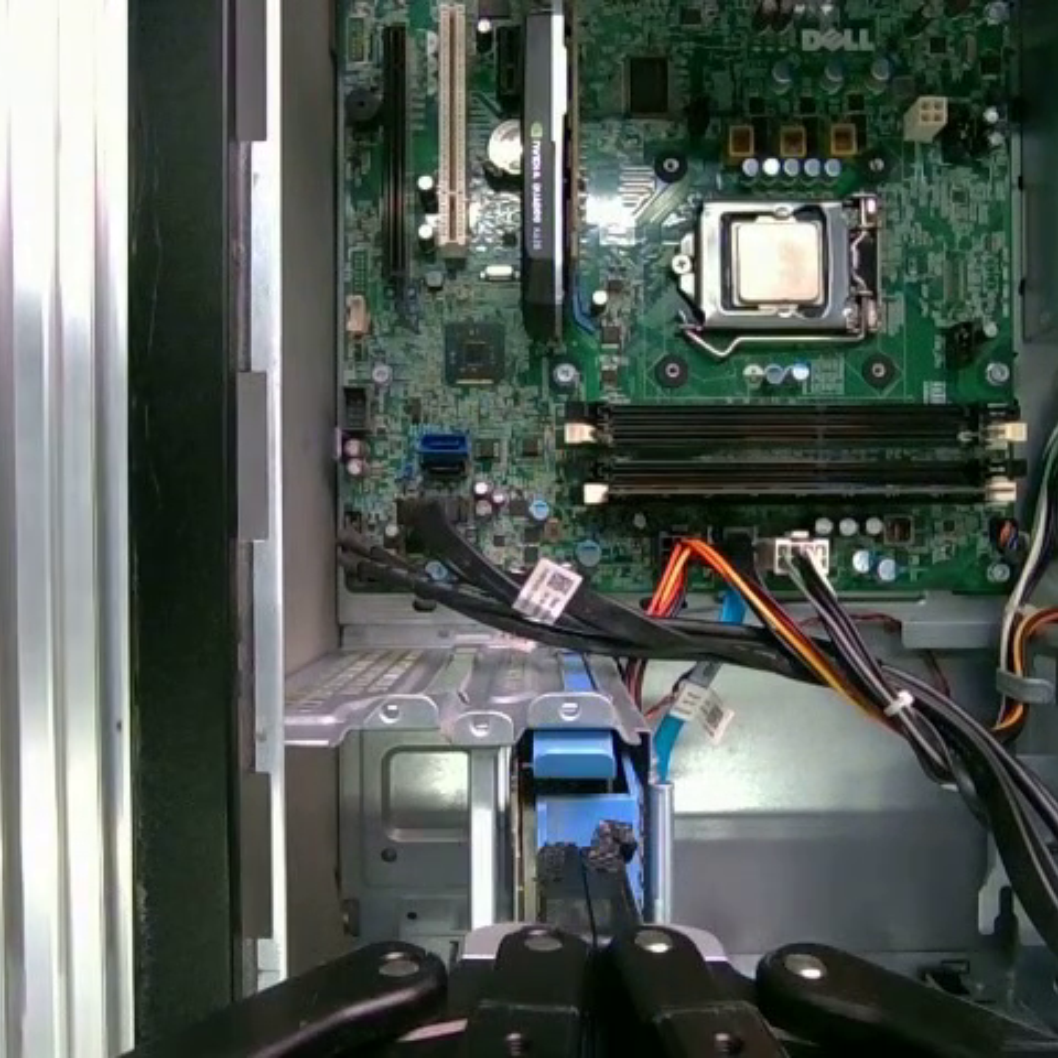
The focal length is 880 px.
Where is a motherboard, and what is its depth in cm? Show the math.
Position in the image: (677, 285)
Edge pixels: (344, 297), (1012, 297)
Size in the image = 1012 − 344 = 668 px
Real size ≈ 24.2 cm
Depth = focal length × real size / size in the image = 880 × 24.2 / 668 = 31.9 cm
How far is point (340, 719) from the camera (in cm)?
18.5
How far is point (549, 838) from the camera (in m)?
0.174
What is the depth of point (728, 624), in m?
0.269
